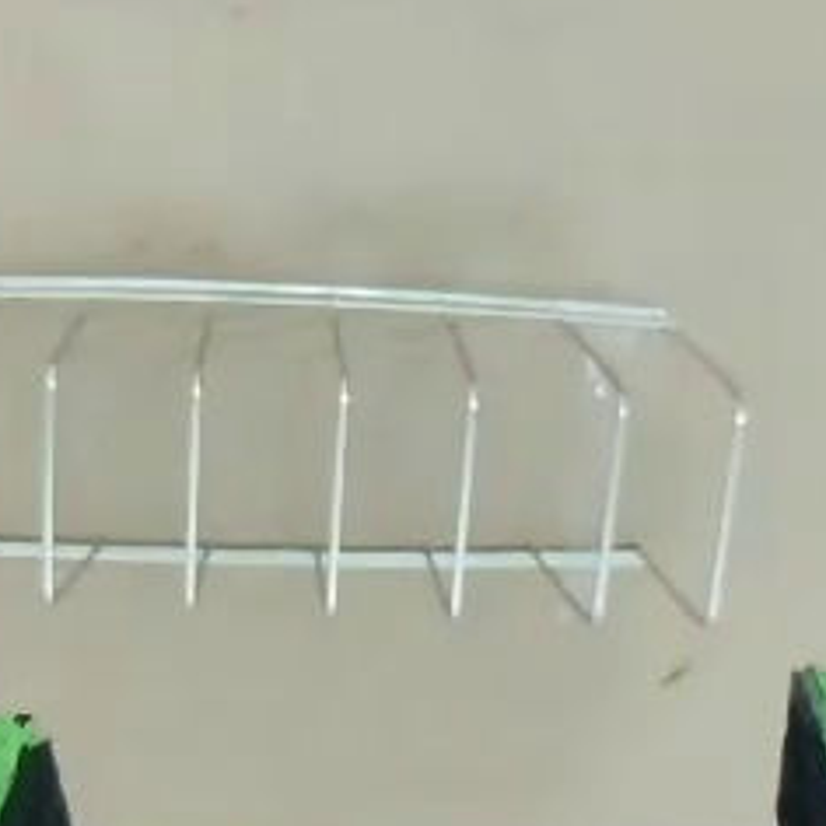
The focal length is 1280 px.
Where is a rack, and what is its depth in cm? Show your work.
Pixel: (463, 376)
Endpoints: (195, 602), (207, 280)
Span in pixels = sqrt((207 - 195)^2 + (602 - 280)^2) = 322 px
Actual span ≈ 11.0 cm
Distance = focal length * actual span / span in pixels = 1280 * 11.0 / 322 = 43.7 cm
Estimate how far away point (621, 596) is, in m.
0.451
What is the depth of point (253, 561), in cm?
43.0
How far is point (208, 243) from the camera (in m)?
0.407
